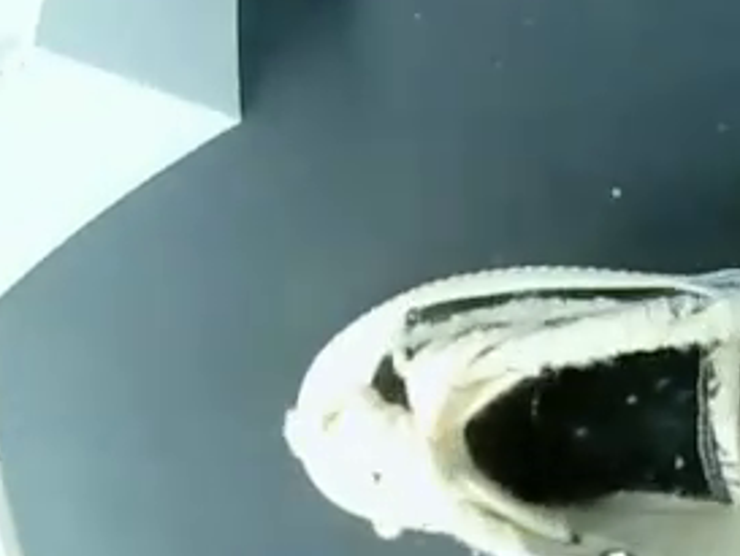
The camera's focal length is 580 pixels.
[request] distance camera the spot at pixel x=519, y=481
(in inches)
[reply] 6.5
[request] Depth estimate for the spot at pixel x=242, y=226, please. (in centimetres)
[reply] 30.8
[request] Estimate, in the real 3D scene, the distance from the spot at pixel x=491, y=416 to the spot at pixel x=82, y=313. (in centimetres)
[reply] 33.1
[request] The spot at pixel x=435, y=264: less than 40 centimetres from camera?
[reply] Yes
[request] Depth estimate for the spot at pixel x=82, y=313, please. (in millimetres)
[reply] 382
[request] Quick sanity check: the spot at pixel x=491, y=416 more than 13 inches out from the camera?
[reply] No
